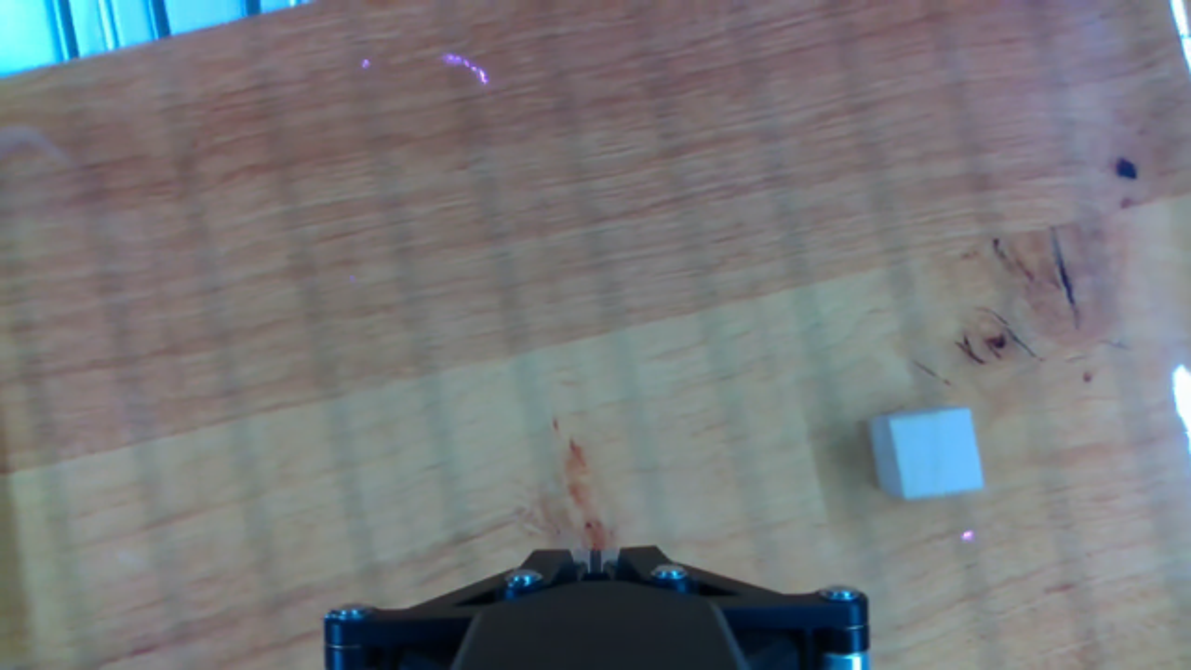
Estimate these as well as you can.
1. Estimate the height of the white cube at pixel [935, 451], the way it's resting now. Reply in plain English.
Its top is 3.0 centimeters up.
